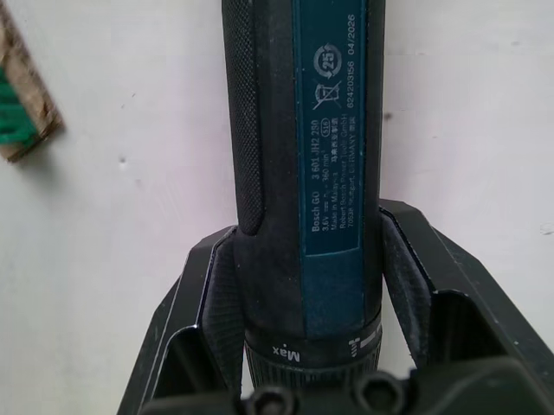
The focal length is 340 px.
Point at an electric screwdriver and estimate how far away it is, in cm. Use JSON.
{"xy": [305, 58], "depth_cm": 6.4}
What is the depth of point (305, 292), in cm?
7.7
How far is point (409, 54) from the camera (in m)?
0.096
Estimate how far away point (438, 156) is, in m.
0.105
